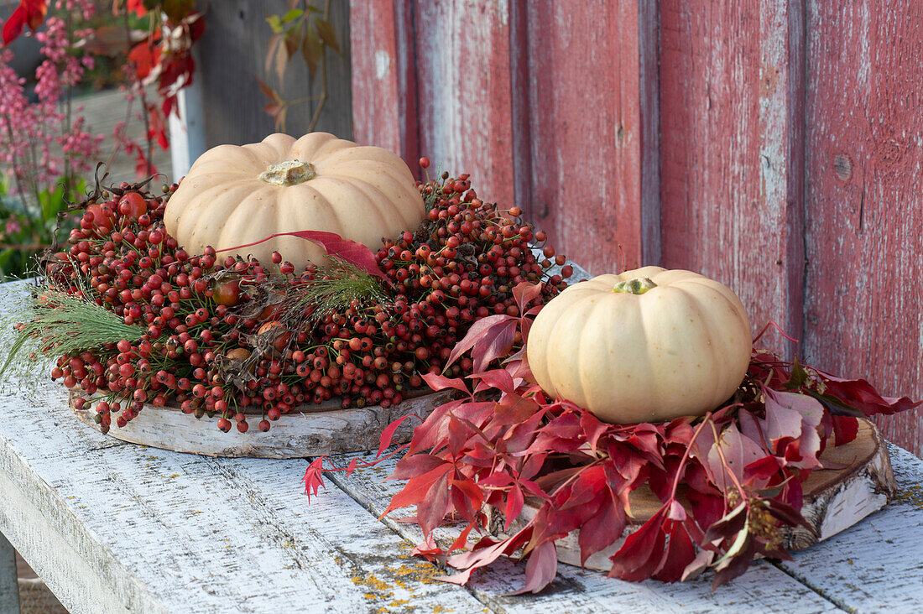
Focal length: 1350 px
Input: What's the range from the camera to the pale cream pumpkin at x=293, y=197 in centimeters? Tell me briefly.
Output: I'd estimate 102.2 centimetres.
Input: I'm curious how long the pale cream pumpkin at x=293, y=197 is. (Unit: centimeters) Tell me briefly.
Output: close to 19.3 centimetres
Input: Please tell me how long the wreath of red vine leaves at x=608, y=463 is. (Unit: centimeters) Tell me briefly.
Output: About 37.2 centimetres.
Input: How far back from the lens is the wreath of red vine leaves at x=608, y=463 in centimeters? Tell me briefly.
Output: Looks like 81.2 centimetres.
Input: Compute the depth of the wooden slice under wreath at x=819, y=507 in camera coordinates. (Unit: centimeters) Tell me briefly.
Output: 81.5 centimetres.
